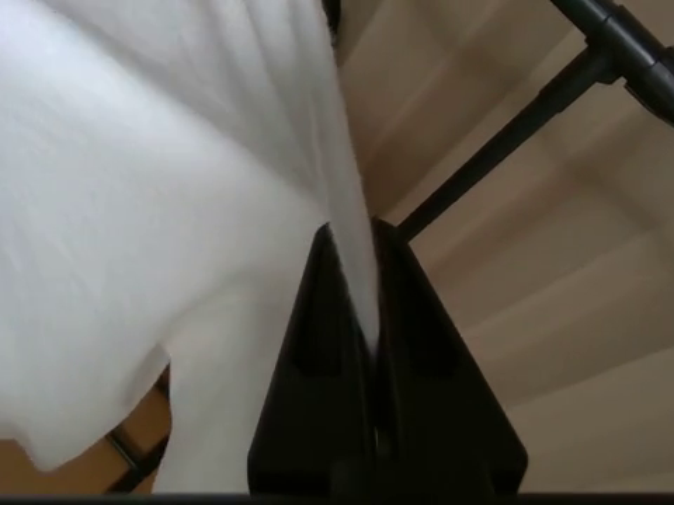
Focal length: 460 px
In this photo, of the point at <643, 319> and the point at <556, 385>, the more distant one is the point at <556, 385>.
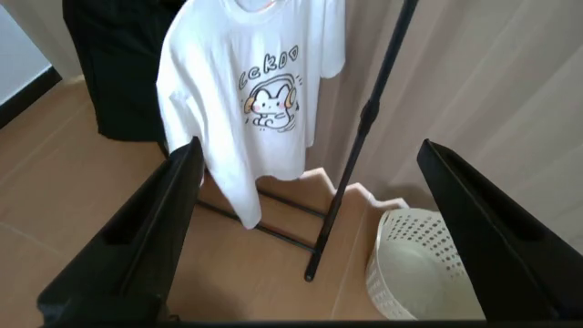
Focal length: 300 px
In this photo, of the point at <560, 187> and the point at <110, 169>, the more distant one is the point at <110, 169>.
